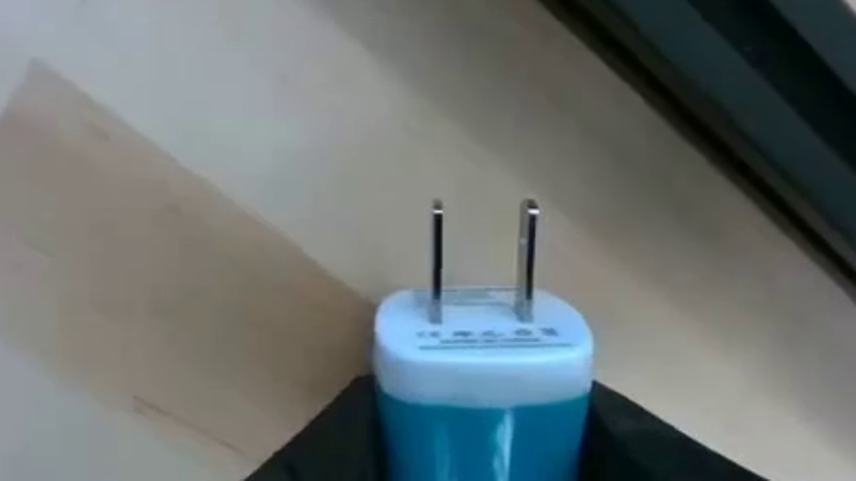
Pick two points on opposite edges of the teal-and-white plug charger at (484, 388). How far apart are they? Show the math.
True size ≈ 3.0 cm
Opposite edges: (377, 388), (590, 388)
Size in the image = 590 − 377 = 213 px
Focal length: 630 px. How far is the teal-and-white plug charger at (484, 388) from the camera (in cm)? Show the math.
Depth = focal length × true size ÷ size in the image = 630 × 3.0 ÷ 213 = 8.9 cm
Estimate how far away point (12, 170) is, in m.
0.099
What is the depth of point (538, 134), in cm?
10.1
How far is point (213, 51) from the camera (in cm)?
9.5
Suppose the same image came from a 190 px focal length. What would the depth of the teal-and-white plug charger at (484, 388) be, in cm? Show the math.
Depth = focal length × true size ÷ size in the image = 190 × 3.0 ÷ 213 = 2.7 cm
